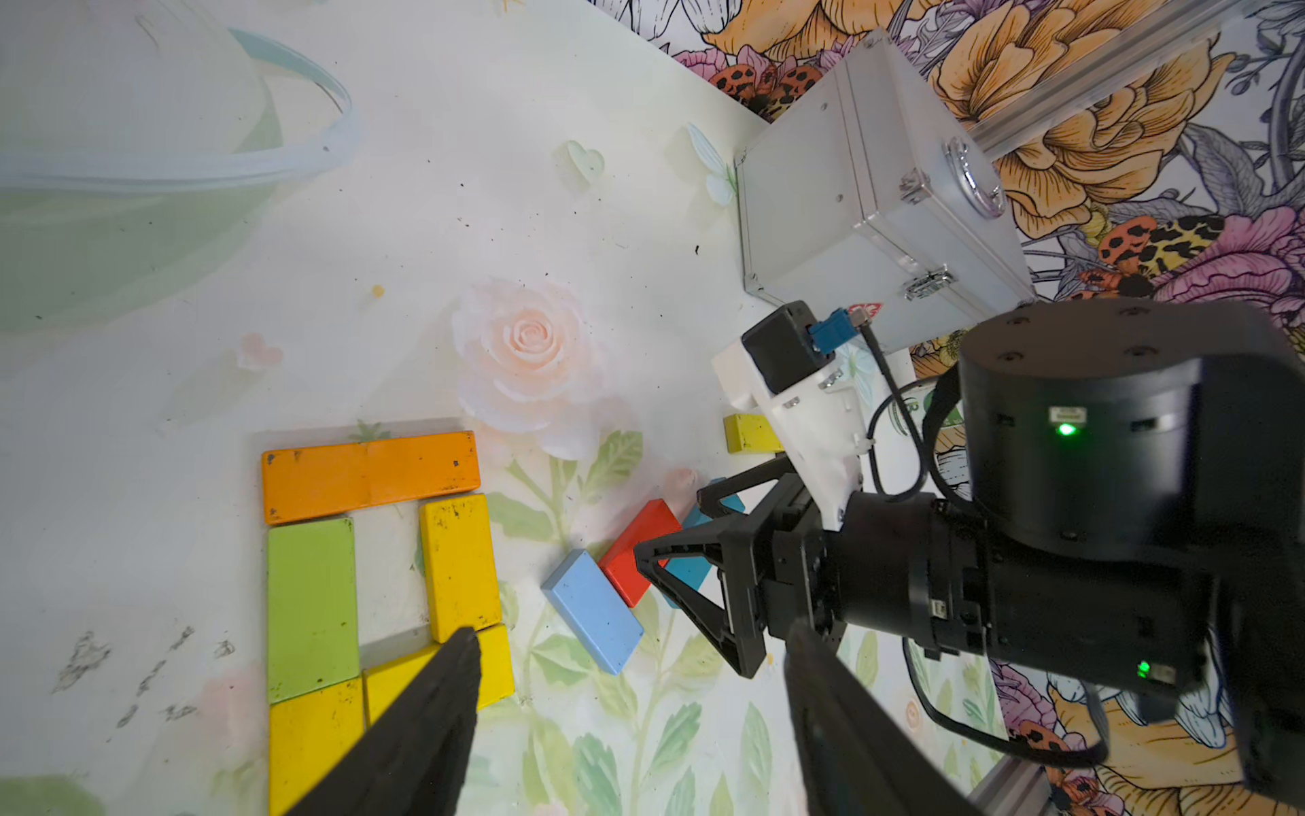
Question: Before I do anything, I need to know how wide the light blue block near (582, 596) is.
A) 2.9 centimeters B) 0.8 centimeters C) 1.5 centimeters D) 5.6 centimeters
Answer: A

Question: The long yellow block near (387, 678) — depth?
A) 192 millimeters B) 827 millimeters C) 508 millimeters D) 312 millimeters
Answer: A

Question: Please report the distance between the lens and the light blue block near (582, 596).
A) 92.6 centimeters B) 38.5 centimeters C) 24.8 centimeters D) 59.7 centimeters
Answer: C

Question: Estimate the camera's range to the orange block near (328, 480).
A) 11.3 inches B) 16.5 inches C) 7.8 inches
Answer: C

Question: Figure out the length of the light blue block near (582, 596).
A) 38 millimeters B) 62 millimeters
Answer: B

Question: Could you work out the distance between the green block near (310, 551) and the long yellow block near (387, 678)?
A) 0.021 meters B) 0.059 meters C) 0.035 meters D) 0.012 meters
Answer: B

